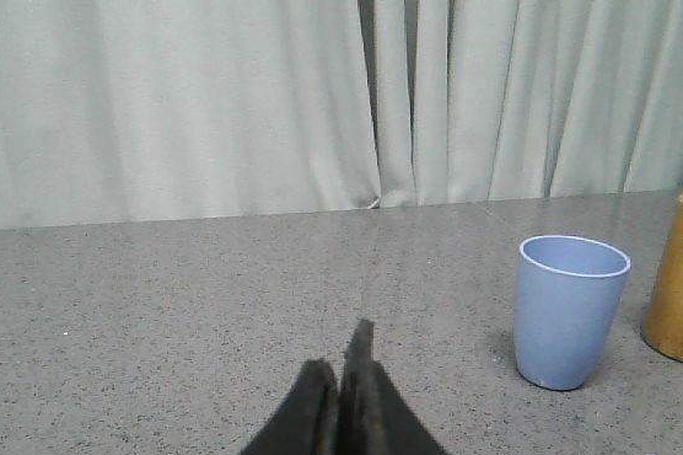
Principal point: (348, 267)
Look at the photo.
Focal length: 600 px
Q: Where in 3D space is the blue cup, relative to the camera? Use the camera axes x forward, y right, z up and give the answer in centimeters.
A: (43.2, 15.8, -3.1)
